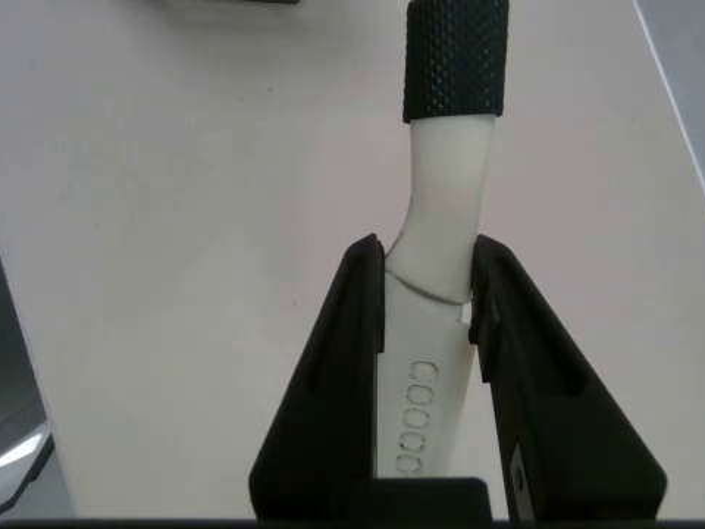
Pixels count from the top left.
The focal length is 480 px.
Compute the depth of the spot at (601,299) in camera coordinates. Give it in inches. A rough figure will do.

About 13 inches.

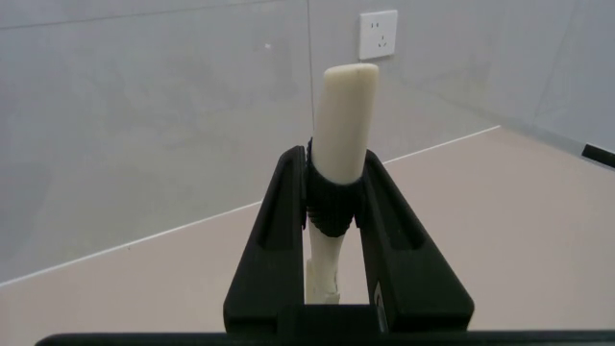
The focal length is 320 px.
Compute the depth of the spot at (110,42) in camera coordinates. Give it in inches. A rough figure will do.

About 14 inches.

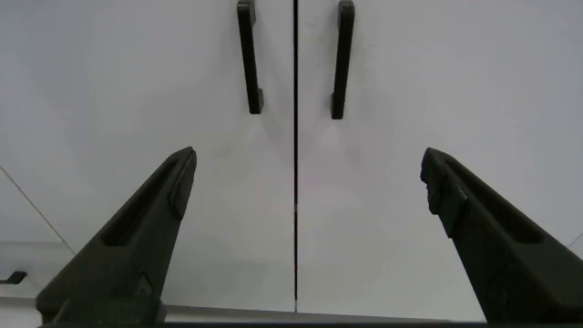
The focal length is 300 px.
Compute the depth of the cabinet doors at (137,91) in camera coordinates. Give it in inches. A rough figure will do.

About 12 inches.

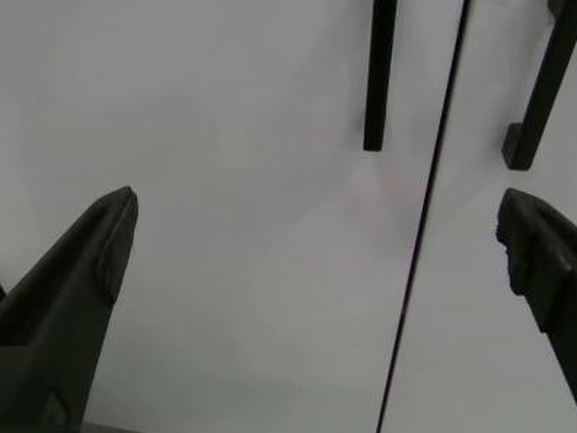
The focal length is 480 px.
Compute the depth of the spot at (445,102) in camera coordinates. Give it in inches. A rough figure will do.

About 10 inches.

